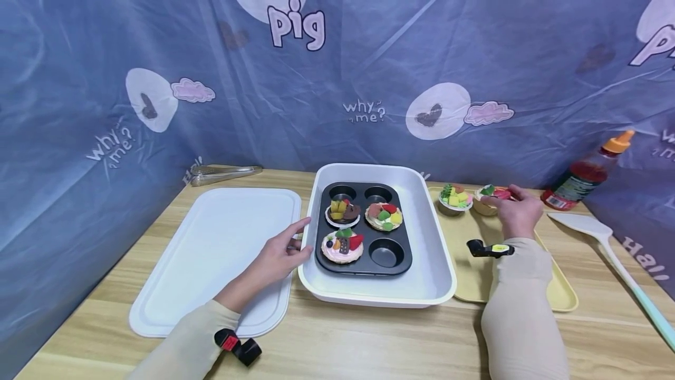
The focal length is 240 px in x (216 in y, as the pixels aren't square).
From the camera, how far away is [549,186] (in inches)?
23.54

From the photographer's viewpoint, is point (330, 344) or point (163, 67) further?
point (163, 67)

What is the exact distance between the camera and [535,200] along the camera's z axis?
17.89 inches

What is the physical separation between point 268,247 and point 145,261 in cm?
26.1

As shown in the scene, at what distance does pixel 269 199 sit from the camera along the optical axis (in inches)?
23.15

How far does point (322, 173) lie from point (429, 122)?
0.262 metres

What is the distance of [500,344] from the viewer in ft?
1.071

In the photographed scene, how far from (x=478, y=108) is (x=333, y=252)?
16.64 inches

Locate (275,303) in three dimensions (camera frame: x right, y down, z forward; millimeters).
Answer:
(-93, 207, 404)

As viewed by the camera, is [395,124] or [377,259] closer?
[377,259]

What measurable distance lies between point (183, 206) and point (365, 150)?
1.505ft

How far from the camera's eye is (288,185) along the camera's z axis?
638 millimetres

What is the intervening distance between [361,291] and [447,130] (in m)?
0.398

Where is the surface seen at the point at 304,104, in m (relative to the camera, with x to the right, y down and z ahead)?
(-0.059, -0.202, 0.518)

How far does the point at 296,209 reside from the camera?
57.0 centimetres

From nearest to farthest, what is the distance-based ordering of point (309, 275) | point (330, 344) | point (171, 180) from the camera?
point (330, 344), point (309, 275), point (171, 180)

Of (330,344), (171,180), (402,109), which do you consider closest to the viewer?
(330,344)

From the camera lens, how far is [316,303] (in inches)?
16.48

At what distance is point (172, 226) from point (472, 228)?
65.1cm

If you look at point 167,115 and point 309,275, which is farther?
point 167,115

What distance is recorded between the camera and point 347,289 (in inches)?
16.47

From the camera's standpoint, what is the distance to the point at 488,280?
0.443m

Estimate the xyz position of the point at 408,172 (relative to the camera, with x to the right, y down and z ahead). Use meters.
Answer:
(0.180, -0.046, 0.572)
